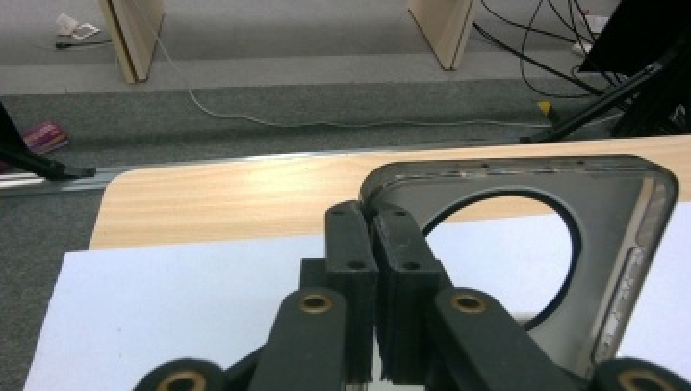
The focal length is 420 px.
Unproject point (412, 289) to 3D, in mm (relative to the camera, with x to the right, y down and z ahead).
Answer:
(12, 18, 78)

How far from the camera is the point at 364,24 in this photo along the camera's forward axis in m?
1.94

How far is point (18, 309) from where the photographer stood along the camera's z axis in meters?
0.92

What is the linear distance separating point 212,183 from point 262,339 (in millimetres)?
154

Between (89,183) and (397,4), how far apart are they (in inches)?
63.96

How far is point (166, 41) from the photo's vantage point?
5.716ft

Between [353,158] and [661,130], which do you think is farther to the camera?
[661,130]

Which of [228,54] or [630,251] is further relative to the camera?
[228,54]

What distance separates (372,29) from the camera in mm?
1908

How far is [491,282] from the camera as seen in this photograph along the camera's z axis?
27.0cm

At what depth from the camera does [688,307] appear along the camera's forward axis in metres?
0.27

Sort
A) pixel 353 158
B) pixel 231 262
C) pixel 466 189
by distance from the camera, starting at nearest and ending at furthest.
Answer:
pixel 466 189 → pixel 231 262 → pixel 353 158

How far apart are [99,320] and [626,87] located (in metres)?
1.49

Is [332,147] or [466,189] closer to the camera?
[466,189]

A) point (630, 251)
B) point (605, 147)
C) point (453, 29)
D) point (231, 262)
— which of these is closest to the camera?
point (630, 251)

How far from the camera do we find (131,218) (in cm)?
31.3

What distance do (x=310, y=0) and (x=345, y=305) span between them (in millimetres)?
2235

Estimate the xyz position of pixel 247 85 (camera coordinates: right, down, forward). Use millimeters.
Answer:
(-369, -410, 1563)

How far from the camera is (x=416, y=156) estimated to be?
38.3 cm

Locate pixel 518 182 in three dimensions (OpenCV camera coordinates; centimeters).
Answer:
(4.8, -0.4, 11.9)

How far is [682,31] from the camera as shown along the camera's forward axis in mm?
1170

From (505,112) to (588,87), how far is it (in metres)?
0.38

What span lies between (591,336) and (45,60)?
1996 millimetres
